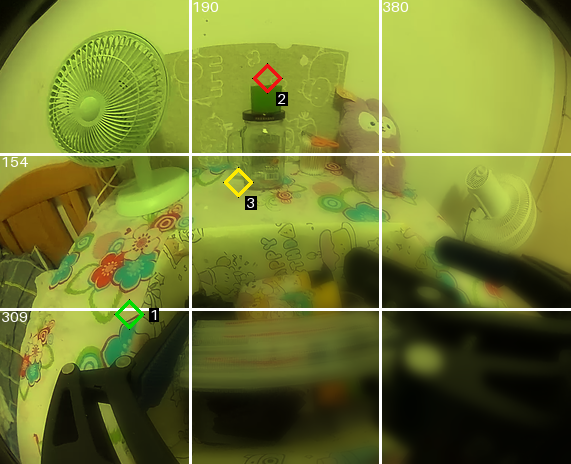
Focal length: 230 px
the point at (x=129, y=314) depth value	19.9 centimetres
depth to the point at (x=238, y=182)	43.8 centimetres
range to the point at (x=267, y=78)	40.3 centimetres
